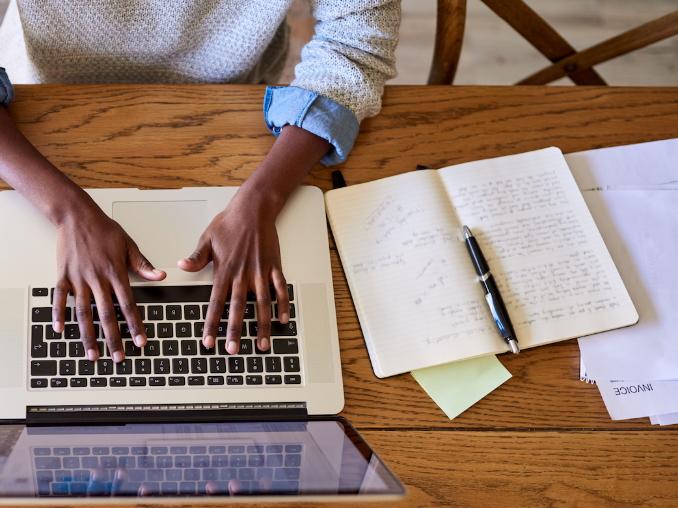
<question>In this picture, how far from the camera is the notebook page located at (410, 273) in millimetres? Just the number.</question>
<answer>704</answer>
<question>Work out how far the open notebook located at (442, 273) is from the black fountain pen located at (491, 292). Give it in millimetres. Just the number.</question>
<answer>52</answer>
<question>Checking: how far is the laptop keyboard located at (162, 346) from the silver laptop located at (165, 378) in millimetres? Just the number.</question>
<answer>32</answer>
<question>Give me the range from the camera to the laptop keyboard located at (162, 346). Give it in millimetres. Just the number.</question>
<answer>660</answer>
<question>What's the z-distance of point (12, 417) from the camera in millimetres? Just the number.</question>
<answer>639</answer>
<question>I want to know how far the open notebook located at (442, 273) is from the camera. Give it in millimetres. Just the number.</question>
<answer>705</answer>
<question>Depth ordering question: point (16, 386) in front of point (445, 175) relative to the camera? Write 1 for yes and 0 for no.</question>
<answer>1</answer>
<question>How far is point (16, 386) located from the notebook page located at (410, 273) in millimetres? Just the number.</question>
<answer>413</answer>
